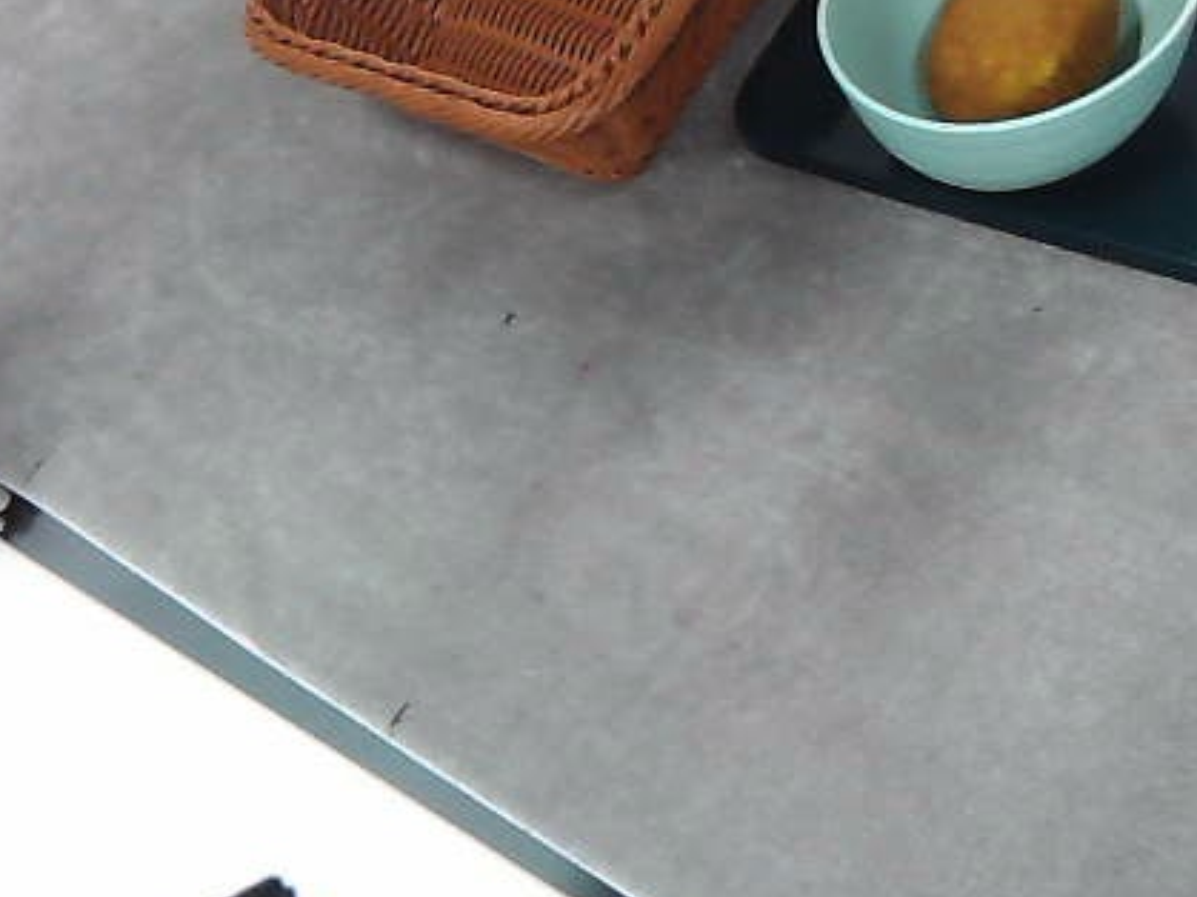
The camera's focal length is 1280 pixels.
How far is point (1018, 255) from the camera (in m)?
0.430
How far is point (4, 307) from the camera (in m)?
0.573
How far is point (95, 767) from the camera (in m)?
0.454
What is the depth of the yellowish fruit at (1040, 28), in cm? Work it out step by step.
Physical size ≈ 5.9 cm
Opposite edges: (935, 28), (1121, 28)
Size in pixels = 1121 - 935 = 186 px
Distance = focal length · physical size / size in pixels = 1280 · 5.9 / 186 = 40.6 cm
